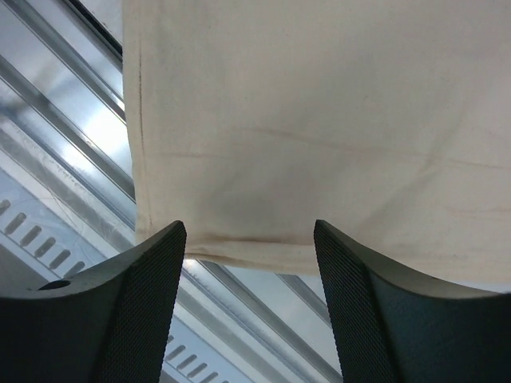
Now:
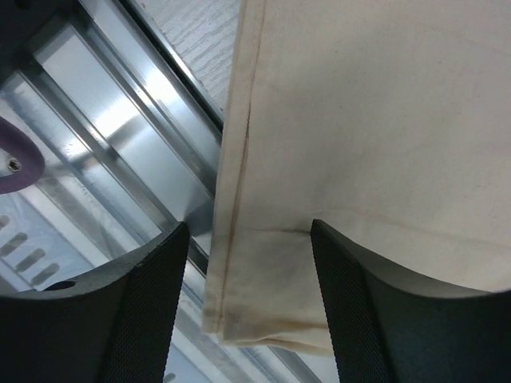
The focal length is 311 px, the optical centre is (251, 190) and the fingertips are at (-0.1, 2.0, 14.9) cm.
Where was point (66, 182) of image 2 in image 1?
[2, 124]
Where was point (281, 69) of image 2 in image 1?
out of view
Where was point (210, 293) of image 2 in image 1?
[140, 214]
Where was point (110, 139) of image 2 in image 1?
[36, 84]
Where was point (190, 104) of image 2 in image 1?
[95, 42]
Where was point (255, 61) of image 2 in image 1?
out of view
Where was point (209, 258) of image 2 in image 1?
[134, 183]
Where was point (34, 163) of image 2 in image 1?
out of view
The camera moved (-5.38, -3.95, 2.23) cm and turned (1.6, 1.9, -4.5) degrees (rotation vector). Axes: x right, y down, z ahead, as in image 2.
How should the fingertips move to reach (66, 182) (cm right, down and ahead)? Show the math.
Match in image 1: (2, 124)
Lens distortion: small
Without the rotation = (2, 124) rotated by (-1.6, -1.9, 4.5) degrees = (-8, 111)
Shift in x = -8 - 66 = -74 px
Pixels from centre = -8 - 251 = -259 px
Depth = (focal length * move right - pixels from centre * move ahead) / shift = (311 * (-5.38) - (-259) * 2.23) / (-74) = (-1673.18 - (-577.57)) / (-74) = -1095.61 / (-74) = 14.8 cm
Right of the camera ~ -9.0 cm
Down from the camera ~ -0.4 cm
Offset = (right, down, depth) - fingertips = (-9.0, -0.4, 14.8) - (-0.1, 2.0, 14.9) = (-8.9, -2.4, -0.1) cm
Would closing now pinch that exact spot? no
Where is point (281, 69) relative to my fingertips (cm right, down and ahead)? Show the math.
Match in image 1: out of view, so can't triangulate
Estimated depth ~ 13.4 cm
Right of the camera = (x - centre x) * depth / focal length = (281 - 251) * 13.4 / 311 = 1.3 cm
Down from the camera = (y - centre y) * depth / focal length = (69 - 190) * 13.4 / 311 = -5.2 cm
Offset = (right, down, depth) - fingertips = (1.3, -5.2, 13.4) - (-0.1, 2.0, 14.9) = (1.4, -7.2, -1.5) cm
Would closing now pinch that exact spot? no
